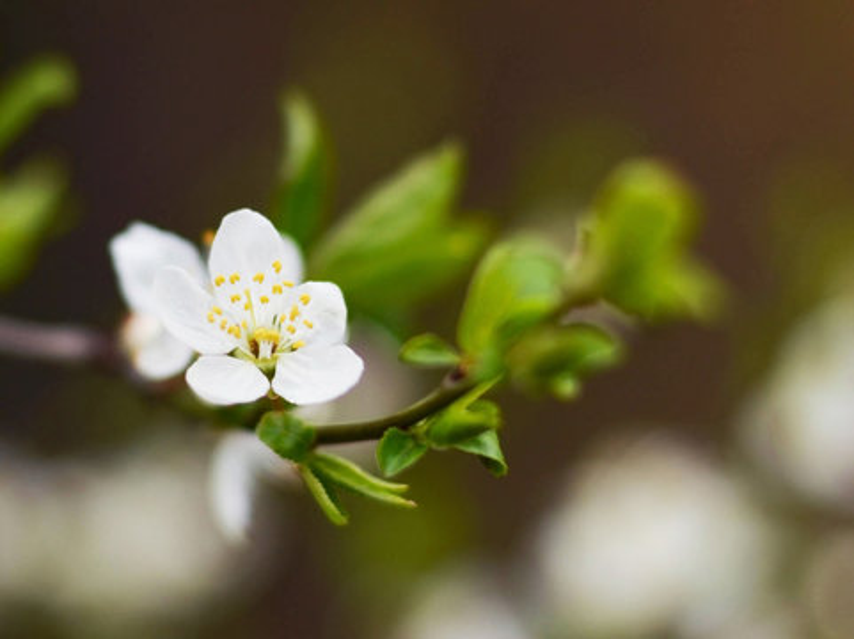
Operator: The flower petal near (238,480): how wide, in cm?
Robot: 0.9 centimetres
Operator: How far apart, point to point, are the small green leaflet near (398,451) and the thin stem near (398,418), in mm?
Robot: 3 millimetres
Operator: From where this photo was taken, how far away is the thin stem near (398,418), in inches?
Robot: 7.0 inches
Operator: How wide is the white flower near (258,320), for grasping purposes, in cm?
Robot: 2.2 centimetres
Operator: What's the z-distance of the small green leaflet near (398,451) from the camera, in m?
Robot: 0.177 metres
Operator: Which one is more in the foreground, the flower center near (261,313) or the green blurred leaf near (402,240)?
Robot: The flower center
